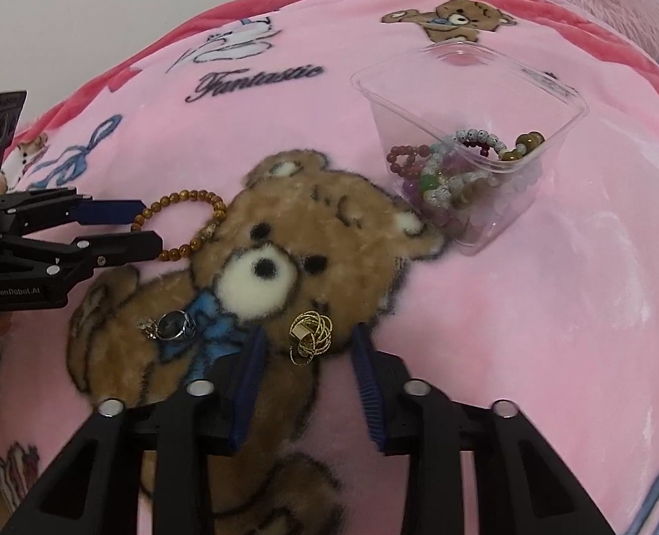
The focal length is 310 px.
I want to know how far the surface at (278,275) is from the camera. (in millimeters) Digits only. 146
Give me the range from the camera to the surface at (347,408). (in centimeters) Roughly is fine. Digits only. 11
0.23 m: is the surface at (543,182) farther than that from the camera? No.
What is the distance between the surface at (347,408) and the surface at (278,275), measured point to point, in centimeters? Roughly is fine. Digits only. 7
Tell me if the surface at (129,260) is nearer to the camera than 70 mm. No.
